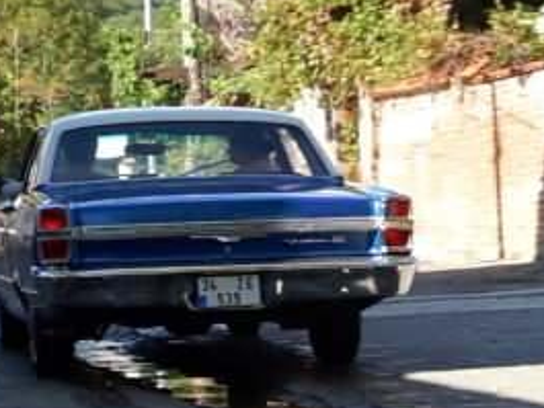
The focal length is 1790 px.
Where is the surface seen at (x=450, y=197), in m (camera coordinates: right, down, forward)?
(2.39, -0.08, 24.10)

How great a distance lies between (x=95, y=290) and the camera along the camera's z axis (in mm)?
9387

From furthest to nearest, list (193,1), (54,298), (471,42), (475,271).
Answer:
(193,1) → (471,42) → (475,271) → (54,298)

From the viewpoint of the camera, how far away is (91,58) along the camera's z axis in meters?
53.7

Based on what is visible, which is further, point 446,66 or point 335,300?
point 446,66

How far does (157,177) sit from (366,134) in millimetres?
17403

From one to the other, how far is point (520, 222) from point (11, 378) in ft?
39.6

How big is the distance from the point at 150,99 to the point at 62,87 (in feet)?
29.4

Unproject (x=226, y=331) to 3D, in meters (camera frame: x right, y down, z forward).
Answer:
(-0.34, 0.96, 13.55)

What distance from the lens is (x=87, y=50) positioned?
5341cm

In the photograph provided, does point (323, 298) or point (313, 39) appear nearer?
point (323, 298)

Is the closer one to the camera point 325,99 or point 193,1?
point 325,99

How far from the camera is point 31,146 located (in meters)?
12.0

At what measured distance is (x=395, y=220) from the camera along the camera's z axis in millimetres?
9854

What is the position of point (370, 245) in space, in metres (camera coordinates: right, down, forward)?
(0.54, 0.22, 9.79)

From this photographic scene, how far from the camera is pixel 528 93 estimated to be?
69.2 ft

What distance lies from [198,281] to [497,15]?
17.6m

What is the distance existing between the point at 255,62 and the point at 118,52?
31.4 meters

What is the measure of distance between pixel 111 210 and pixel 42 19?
4308 cm

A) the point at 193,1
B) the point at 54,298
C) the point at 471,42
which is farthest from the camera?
the point at 193,1

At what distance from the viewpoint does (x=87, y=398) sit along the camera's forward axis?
31.0 ft

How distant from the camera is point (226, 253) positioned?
9.58 metres

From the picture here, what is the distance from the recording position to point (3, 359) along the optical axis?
37.9ft
